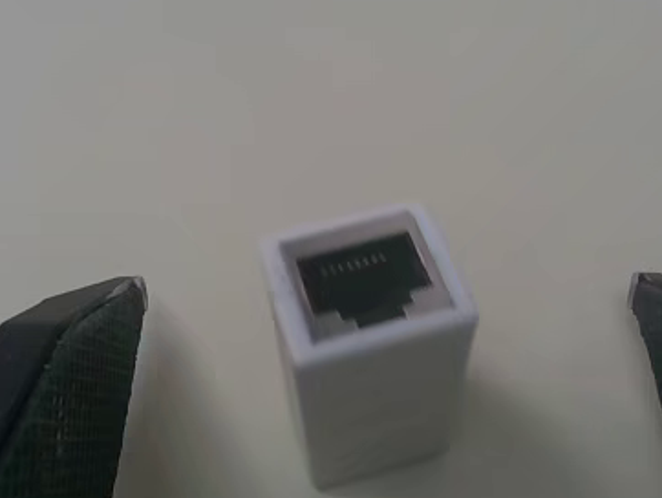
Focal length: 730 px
Is the spot at pixel (657, 411) farther from the camera than the spot at pixel (370, 295)? Write 1 for yes and 0 for no. Answer: 1
From where this photo was taken, how far away is the spot at pixel (22, 482)? (Unit: cm) Answer: 6.3 centimeters.
The spot at pixel (300, 346) is how far from the camera? (Unit: cm) Answer: 7.2 centimeters.
In this picture, how far from the camera is the spot at pixel (22, 326)? (Unit: cm) Answer: 7.7 centimeters.
i need the depth for the spot at pixel (66, 308)
(Unit: cm) Answer: 8.3 centimeters.
